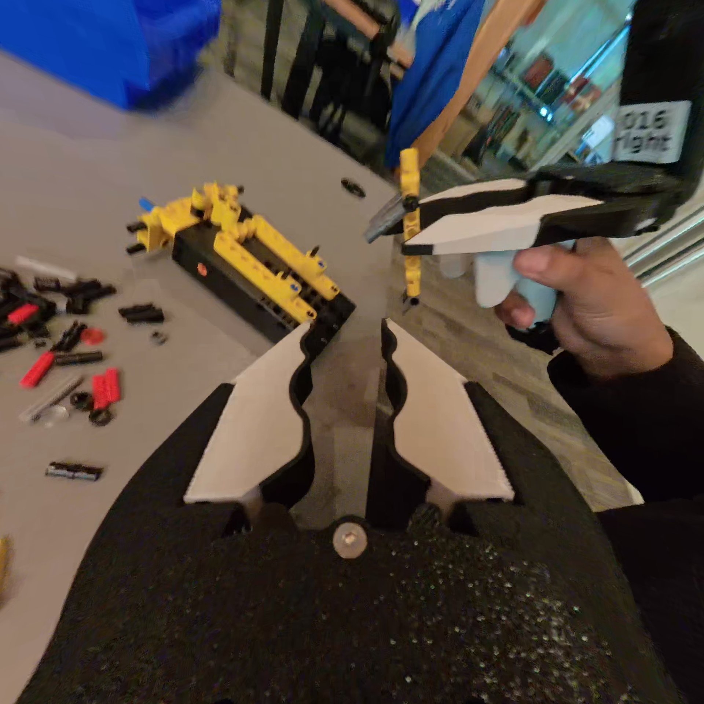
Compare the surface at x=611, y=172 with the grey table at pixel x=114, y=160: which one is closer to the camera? The surface at x=611, y=172.
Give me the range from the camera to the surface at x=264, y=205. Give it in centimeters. 26.2 centimeters.
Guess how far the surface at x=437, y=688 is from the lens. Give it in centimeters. 3.8 centimeters.
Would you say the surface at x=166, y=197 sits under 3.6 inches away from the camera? No.
